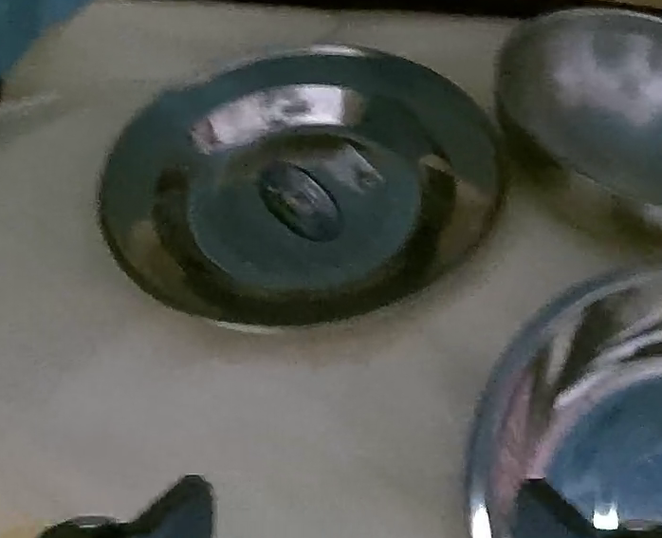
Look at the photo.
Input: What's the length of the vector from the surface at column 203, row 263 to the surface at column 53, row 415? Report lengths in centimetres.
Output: 7.1
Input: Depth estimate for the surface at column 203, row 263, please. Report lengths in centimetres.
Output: 24.0
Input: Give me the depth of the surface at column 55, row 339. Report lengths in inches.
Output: 9.2
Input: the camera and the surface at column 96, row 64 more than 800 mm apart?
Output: no
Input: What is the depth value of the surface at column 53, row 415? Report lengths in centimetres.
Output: 21.6
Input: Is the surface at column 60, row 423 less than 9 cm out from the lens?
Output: no
